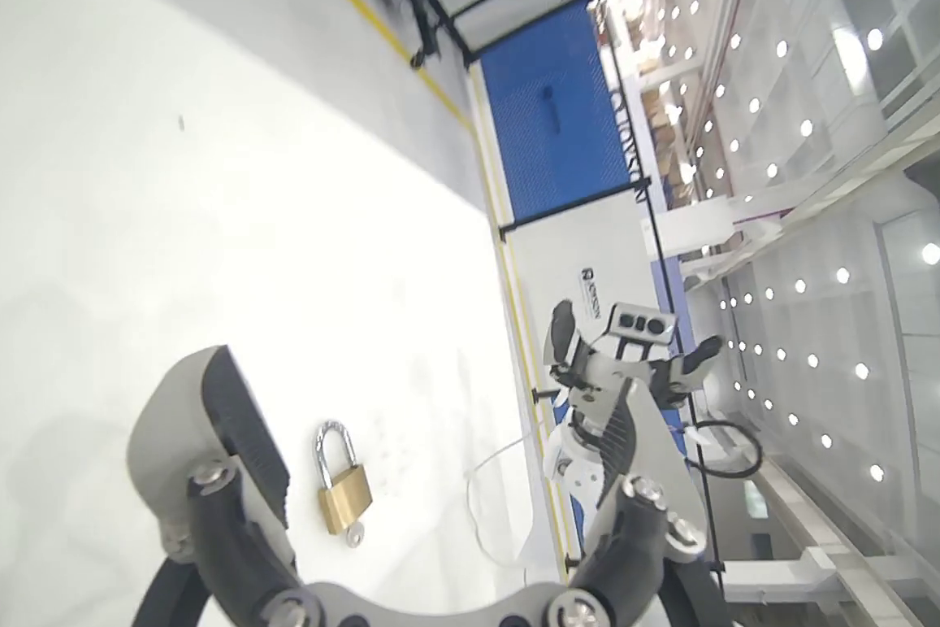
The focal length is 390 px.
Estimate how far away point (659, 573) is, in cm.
7.2
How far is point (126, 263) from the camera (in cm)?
18.4
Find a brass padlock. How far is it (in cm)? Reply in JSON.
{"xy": [344, 495], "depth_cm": 28.2}
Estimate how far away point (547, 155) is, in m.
3.01
